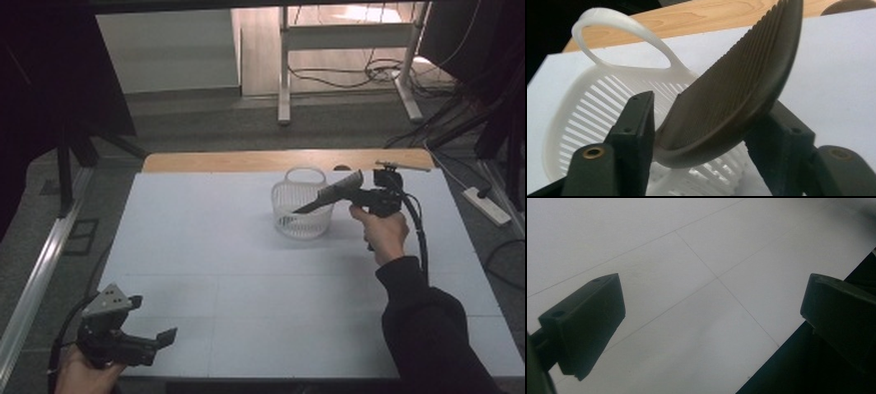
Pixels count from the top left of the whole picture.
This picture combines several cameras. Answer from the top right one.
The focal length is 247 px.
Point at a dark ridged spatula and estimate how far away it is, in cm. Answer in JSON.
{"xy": [732, 87], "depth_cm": 6.5}
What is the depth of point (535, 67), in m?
1.166
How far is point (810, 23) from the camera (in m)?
0.232
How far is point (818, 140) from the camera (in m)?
0.177
